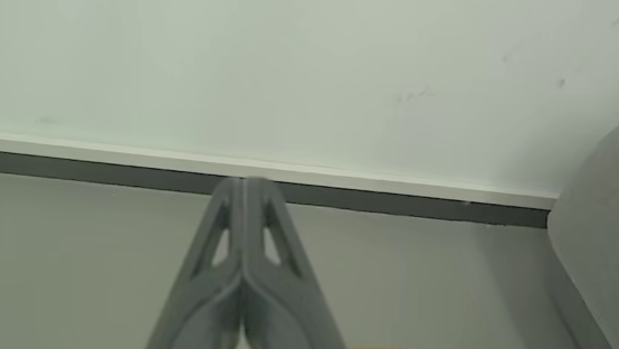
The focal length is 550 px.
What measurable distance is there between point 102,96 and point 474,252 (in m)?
0.579

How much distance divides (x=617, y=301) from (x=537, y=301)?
0.182 meters

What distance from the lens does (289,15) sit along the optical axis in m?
0.654

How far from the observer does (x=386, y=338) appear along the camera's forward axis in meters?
0.687

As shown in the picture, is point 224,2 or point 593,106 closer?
point 224,2

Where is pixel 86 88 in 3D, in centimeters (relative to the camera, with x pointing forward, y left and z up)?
(67.4, 28.8, 11.2)

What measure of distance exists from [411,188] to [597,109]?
270mm

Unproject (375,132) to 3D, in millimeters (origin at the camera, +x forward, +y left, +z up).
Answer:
(768, -91, 58)

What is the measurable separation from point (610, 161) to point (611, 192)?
0.038m

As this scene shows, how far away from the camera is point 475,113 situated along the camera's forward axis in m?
0.768

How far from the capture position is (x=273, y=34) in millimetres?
665

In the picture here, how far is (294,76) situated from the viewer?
27.62 inches

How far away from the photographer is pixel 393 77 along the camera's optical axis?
721 millimetres

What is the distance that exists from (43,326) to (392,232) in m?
0.501

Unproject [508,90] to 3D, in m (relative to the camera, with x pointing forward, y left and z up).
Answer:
(0.753, -0.263, 0.112)

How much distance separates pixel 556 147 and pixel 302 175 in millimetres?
367

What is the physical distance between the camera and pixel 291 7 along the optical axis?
648 millimetres

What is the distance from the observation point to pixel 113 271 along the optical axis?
657mm

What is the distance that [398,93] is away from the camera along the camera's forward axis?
73.6 centimetres
